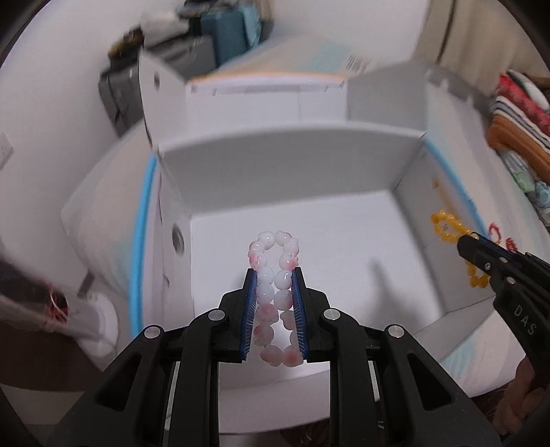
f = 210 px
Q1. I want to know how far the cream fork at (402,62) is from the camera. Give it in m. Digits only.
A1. Not found.

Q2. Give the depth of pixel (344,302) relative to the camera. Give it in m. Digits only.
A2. 0.227

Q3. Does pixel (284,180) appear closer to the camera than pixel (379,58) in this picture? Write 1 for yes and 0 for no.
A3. 1

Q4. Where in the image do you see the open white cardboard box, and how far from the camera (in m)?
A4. (292,164), 0.234 m

